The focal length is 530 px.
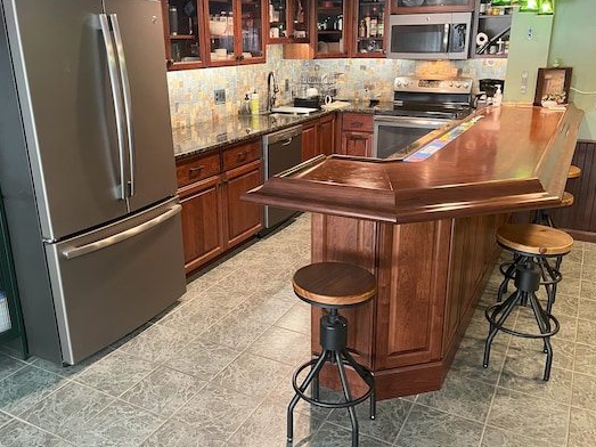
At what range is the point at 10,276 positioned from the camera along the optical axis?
9.06ft

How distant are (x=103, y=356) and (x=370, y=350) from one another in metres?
1.50

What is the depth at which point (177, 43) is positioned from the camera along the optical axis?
12.6 ft

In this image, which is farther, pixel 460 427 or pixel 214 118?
pixel 214 118

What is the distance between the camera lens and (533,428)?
239 centimetres

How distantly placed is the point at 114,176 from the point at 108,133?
0.22m

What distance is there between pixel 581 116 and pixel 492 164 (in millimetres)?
2170

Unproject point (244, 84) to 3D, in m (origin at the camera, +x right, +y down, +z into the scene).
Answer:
(-0.53, -1.37, 5.19)

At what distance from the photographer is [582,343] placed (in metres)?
3.06

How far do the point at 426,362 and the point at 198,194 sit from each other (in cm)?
193

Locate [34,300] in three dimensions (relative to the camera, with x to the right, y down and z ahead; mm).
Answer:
(-1383, 404, 2752)

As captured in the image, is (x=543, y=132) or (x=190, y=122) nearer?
(x=543, y=132)

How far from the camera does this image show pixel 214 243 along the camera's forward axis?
13.0 feet

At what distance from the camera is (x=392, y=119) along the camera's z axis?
5.51 m

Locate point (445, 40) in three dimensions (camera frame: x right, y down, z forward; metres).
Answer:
(1.49, -1.86, 5.37)

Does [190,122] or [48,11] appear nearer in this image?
[48,11]

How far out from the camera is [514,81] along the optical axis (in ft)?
15.1

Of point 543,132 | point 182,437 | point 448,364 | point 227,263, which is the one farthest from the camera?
point 227,263

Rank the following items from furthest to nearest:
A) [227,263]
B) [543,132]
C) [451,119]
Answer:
[451,119]
[227,263]
[543,132]

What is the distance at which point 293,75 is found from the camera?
6.07 metres

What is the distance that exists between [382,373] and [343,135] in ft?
12.1

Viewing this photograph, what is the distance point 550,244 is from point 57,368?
263 centimetres

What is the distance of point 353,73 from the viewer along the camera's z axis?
6184mm
